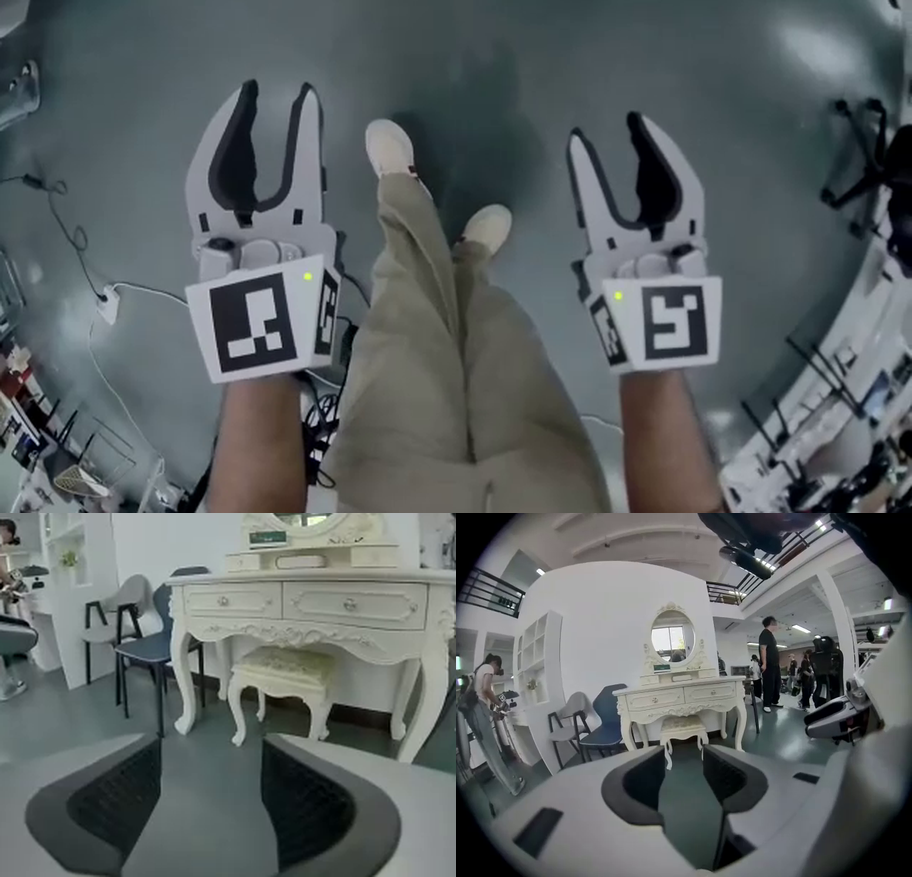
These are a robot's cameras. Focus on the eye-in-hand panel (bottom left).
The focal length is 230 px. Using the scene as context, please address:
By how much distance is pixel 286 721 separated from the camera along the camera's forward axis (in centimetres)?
108.1

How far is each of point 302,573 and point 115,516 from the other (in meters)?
1.35

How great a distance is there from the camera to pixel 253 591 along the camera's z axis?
596 millimetres

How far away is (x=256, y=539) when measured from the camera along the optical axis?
26.86 inches

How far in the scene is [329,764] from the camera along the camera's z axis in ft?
0.25

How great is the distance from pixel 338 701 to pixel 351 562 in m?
0.59

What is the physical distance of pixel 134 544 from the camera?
42.97 inches

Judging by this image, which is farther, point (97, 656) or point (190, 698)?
point (97, 656)

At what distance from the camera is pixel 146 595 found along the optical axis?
3.916 feet

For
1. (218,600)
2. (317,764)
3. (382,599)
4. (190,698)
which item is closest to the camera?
(317,764)

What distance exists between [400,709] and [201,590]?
85.7 cm

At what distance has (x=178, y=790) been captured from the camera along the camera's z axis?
2.647 ft

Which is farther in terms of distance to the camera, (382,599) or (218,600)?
(218,600)

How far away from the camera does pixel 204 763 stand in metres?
0.91

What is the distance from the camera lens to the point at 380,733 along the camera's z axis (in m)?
0.91

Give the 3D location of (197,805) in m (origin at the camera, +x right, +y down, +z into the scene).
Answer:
(-0.095, 0.359, 0.754)

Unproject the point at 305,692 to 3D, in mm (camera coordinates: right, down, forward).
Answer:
(226, -1, 682)

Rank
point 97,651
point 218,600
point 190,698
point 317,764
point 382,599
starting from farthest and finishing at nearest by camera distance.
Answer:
point 97,651 > point 190,698 > point 218,600 > point 382,599 > point 317,764

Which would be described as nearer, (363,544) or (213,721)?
(363,544)

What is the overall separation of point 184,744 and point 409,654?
33.59 inches

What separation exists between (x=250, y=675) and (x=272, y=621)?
209 millimetres

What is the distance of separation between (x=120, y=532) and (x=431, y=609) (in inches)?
61.89

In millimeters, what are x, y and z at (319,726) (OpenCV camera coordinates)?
(278, 105, 720)
